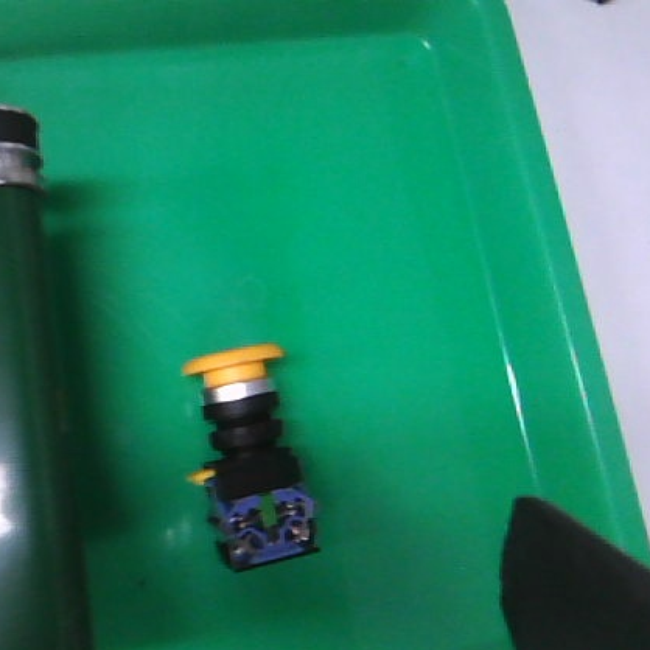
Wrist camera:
### what correction lines the end effector up with the green tray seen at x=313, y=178? horizontal and vertical
[a] right 2.8 cm, down 2.6 cm
[b] left 2.8 cm, up 2.6 cm
[c] left 2.8 cm, down 2.6 cm
[d] right 2.8 cm, up 2.6 cm
d

### How far does the camera sit from the green tray?
[a] 19.3 cm
[b] 33.0 cm
[c] 11.2 cm
b

